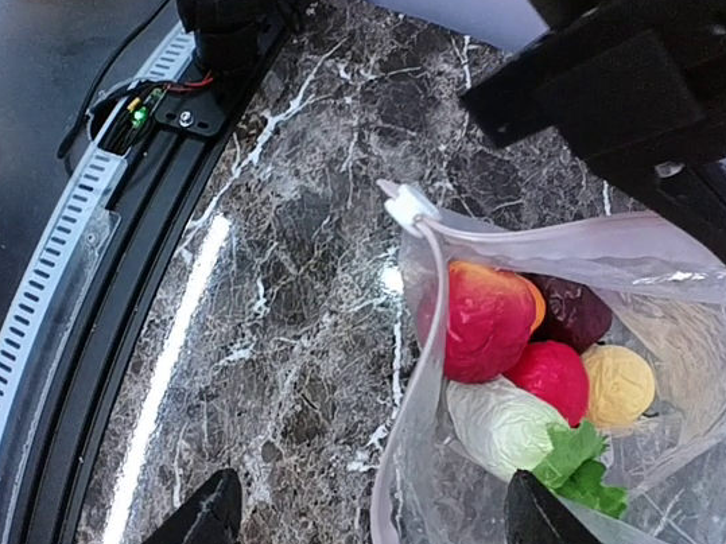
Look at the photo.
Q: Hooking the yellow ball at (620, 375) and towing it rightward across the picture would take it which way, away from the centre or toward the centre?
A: away from the centre
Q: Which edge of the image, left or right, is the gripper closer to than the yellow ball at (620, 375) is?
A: left
